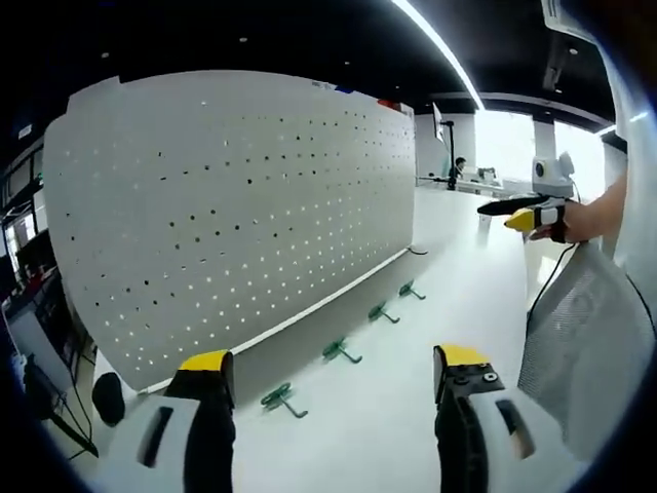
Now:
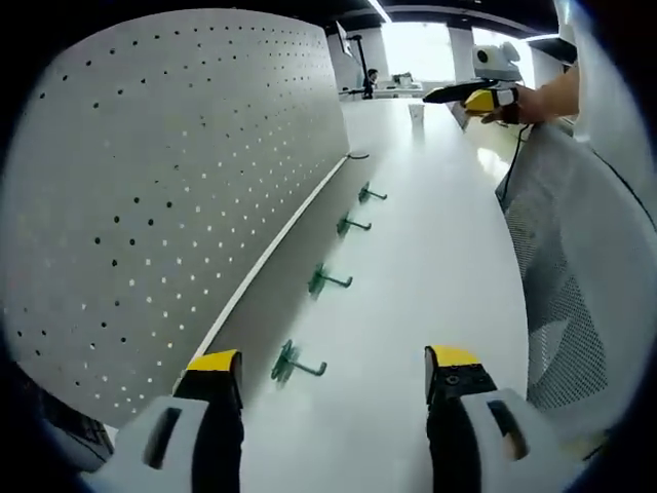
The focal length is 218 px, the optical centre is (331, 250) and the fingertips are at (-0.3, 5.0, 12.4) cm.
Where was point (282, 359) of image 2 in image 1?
[276, 394]
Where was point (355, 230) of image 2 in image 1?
[384, 320]
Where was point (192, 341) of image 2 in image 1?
[214, 349]
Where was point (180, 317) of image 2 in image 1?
[214, 328]
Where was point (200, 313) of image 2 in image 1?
[231, 333]
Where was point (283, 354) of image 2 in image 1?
[278, 391]
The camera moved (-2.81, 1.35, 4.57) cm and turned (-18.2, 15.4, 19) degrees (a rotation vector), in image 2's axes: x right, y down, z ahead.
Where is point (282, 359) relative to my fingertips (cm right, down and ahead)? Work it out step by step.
In image 1: (276, 394)
Lens distortion: too large to triangulate
Estimated depth ~ 18.5 cm
Right of the camera ~ -4.7 cm
Down from the camera ~ 10.3 cm
Offset = (right, down, depth) - fingertips = (-4.7, 10.3, 18.5) - (-0.3, 5.0, 12.4) = (-4.4, 5.3, 6.1) cm
Between the fingers? no
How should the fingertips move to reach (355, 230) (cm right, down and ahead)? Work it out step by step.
In image 1: (384, 320)
Lens distortion: too large to triangulate
Estimated depth ~ 31.7 cm
Right of the camera = (x - centre x) * depth / focal length = (355 - 331) * 31.7 / 218 = 3.5 cm
Down from the camera = (y - centre y) * depth / focal length = (230 - 250) * 31.7 / 218 = -2.9 cm
Offset = (right, down, depth) - fingertips = (3.5, -2.9, 31.7) - (-0.3, 5.0, 12.4) = (3.8, -7.9, 19.3) cm
Between the fingers? no
